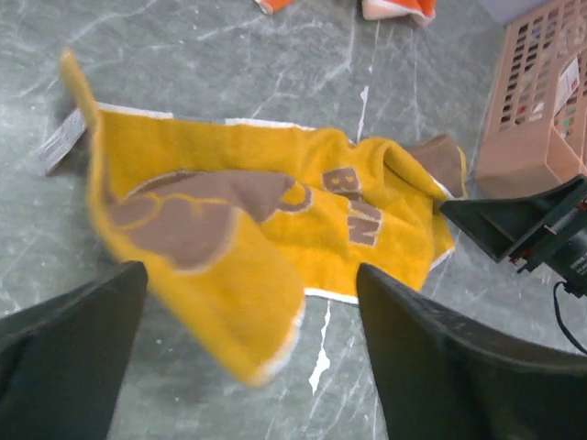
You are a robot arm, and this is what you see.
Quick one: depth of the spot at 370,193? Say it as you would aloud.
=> Thirty-nine centimetres.
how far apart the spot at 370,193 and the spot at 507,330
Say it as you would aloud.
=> Thirty-two centimetres.
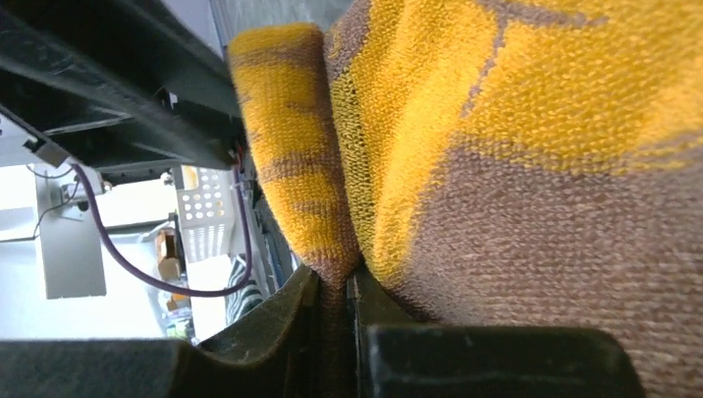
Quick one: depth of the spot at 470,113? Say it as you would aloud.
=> Nine centimetres.
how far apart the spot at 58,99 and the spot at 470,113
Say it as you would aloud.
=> Sixteen centimetres.
